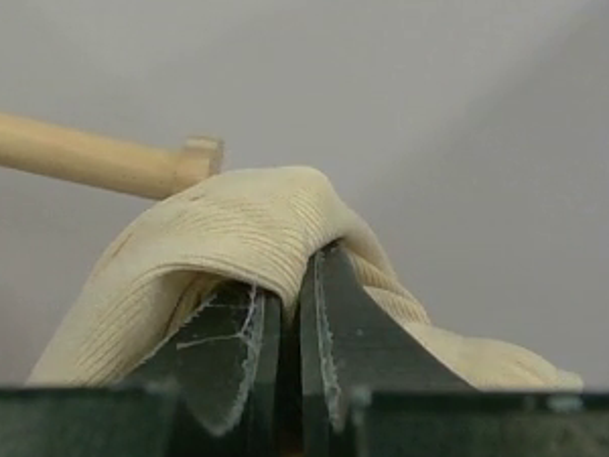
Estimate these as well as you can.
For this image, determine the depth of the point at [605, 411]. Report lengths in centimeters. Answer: 3.5
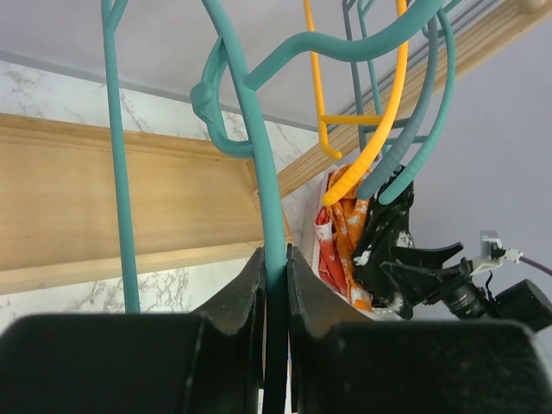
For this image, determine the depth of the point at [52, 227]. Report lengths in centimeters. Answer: 47.3
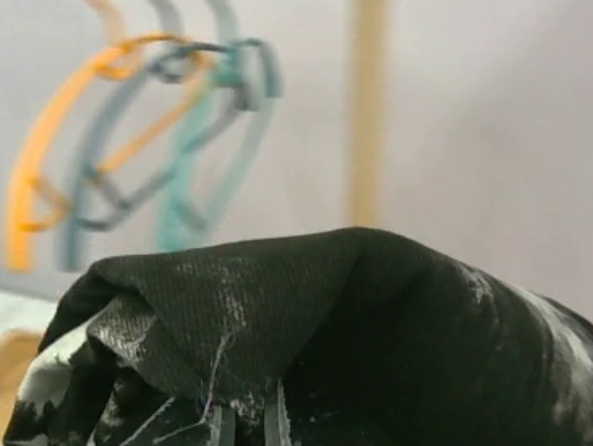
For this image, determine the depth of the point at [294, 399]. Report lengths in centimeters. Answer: 9.7
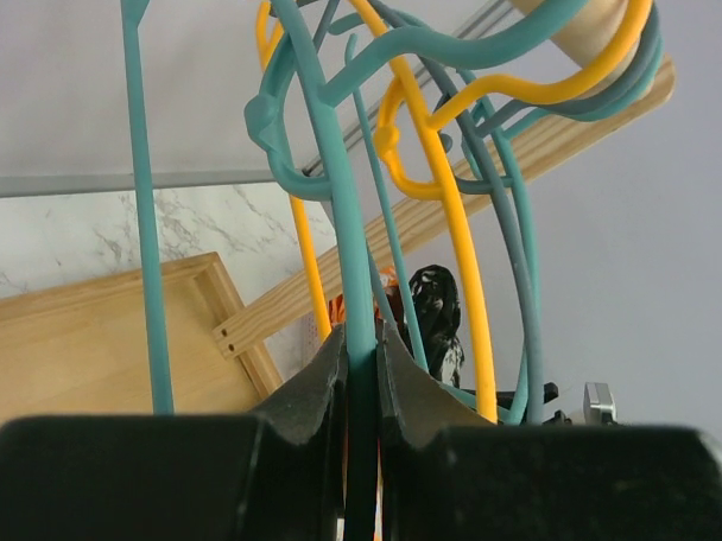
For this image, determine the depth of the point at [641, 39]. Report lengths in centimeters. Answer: 18.1
